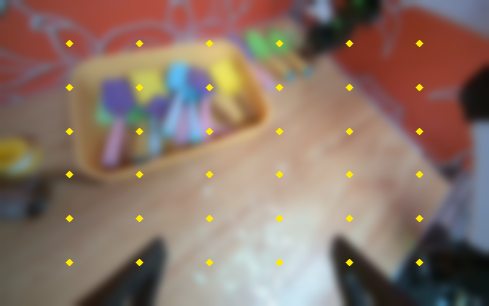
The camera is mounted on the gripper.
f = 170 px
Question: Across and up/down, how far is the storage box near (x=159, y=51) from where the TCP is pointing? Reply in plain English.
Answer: Shift it 195mm left and 94mm up.

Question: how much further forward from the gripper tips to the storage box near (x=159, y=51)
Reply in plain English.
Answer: 366mm or so.

